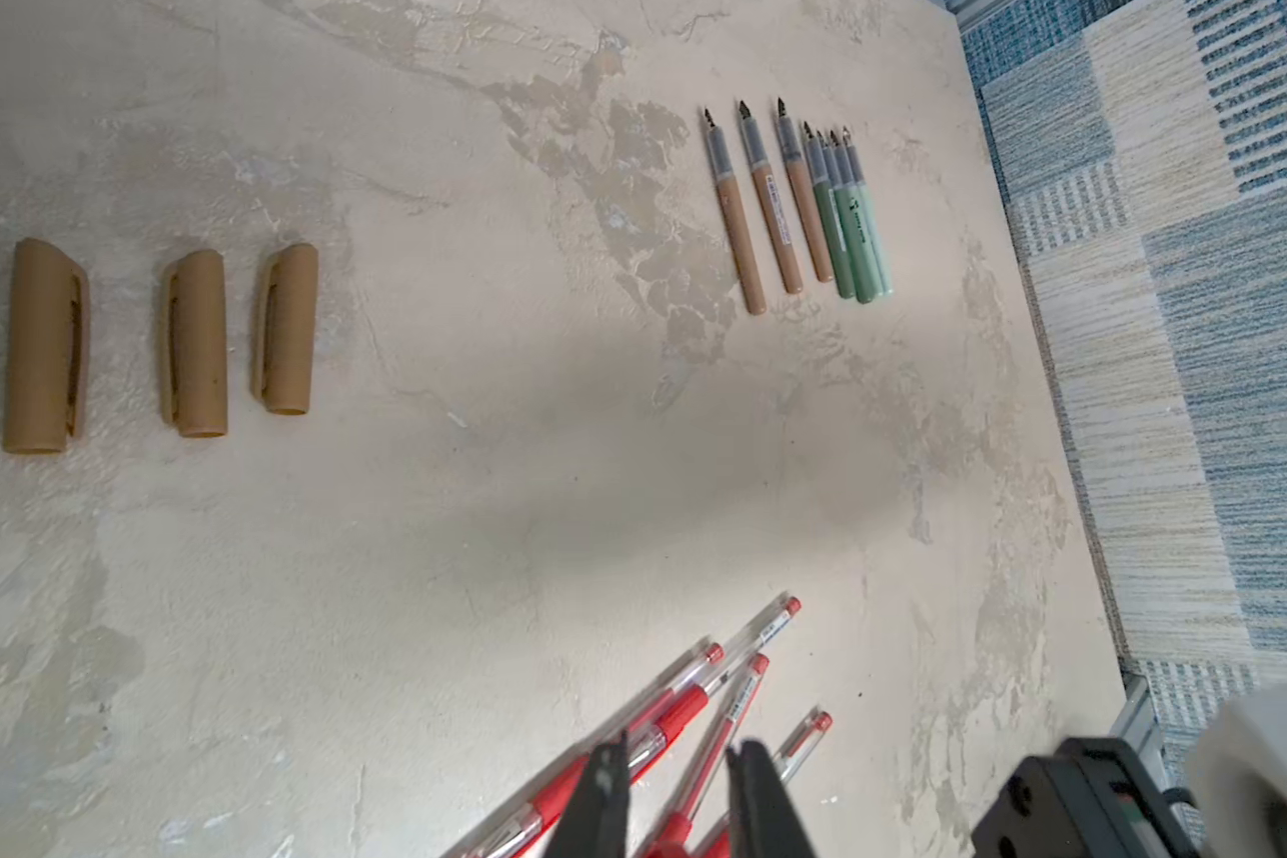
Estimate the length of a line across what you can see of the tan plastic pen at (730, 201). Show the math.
Real size ≈ 12.3 cm
Endpoints: (709, 112), (757, 314)
Size in the image = sqrt((757 - 709)^2 + (314 - 112)^2) = 208 px
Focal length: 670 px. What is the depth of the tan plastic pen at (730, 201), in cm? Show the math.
Depth = focal length * real size / size in the image = 670 * 12.3 / 208 = 39.6 cm
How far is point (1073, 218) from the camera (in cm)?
73.4
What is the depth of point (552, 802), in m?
0.266
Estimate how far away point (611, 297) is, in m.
0.347
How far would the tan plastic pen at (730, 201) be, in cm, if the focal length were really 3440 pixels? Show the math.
Depth = focal length * real size / size in the image = 3440 * 12.3 / 208 = 203.4 cm
